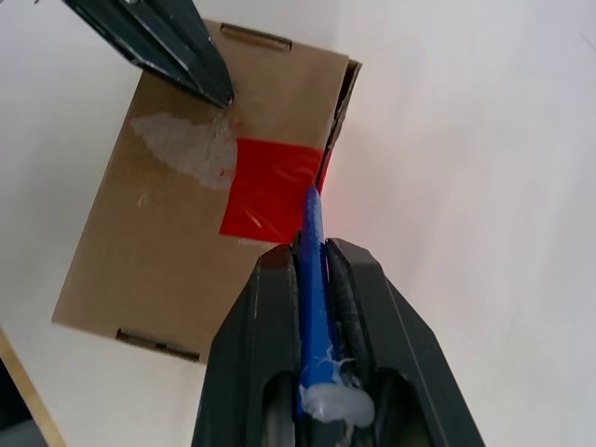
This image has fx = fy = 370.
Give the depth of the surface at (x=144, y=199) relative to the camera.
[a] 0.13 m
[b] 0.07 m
a
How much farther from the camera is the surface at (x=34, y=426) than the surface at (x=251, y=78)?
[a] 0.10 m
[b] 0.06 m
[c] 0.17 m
b
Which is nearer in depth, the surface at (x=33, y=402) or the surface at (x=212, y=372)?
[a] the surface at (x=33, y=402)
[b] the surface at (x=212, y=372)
b
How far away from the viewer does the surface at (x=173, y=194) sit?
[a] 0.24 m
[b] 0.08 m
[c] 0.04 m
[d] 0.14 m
d
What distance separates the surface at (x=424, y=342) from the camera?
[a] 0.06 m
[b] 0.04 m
a
